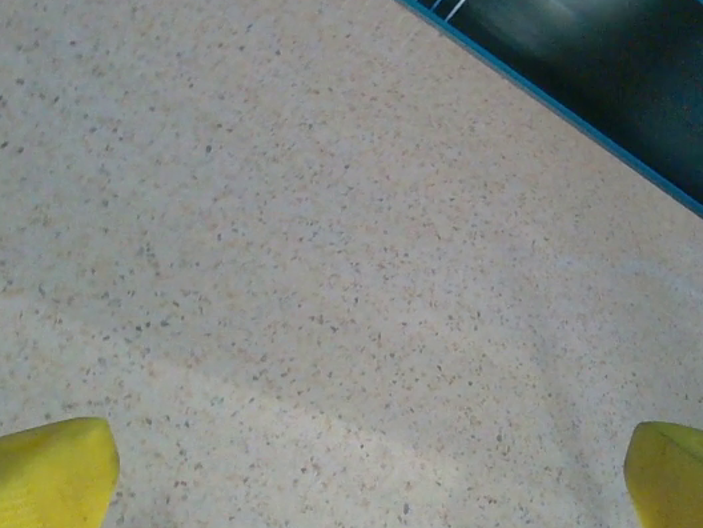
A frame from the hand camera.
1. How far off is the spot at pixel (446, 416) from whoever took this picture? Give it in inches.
12.6
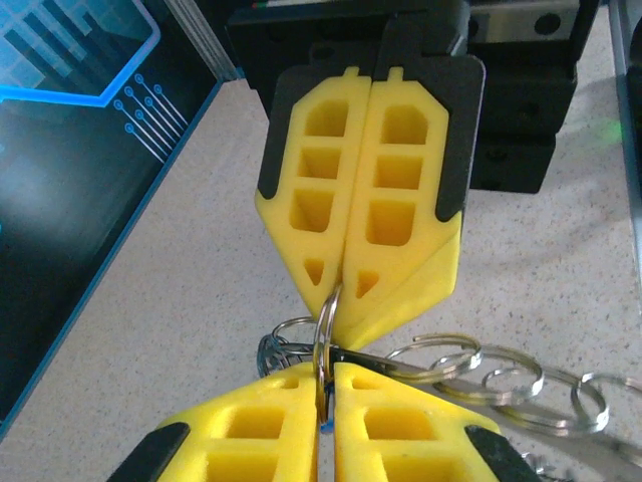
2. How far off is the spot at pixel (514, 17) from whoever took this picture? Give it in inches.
4.0
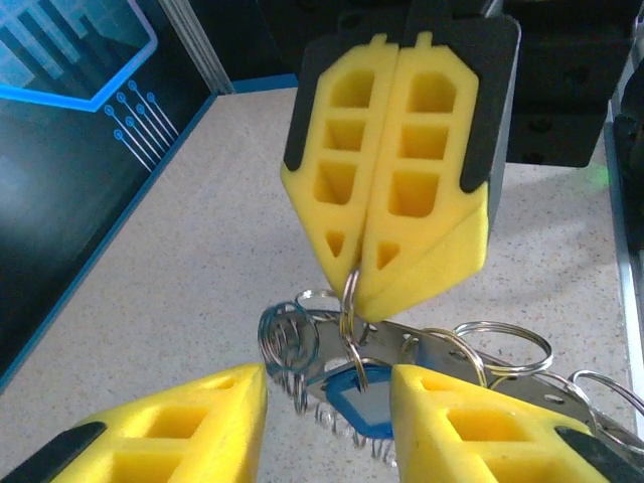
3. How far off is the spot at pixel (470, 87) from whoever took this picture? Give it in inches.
3.3
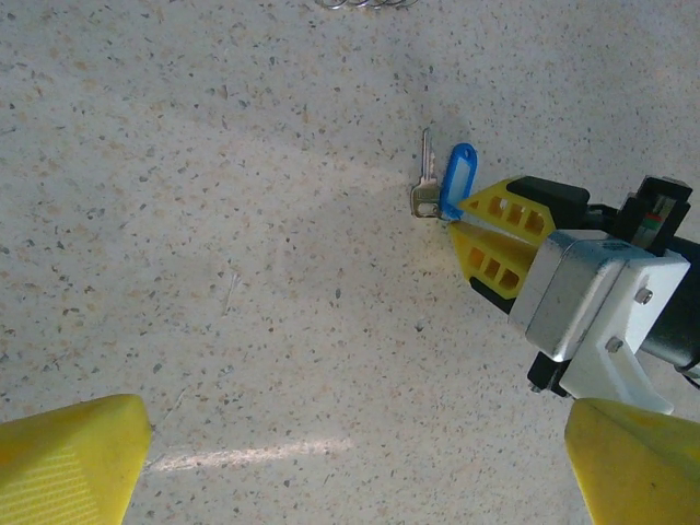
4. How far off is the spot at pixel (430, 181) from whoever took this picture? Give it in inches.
10.1
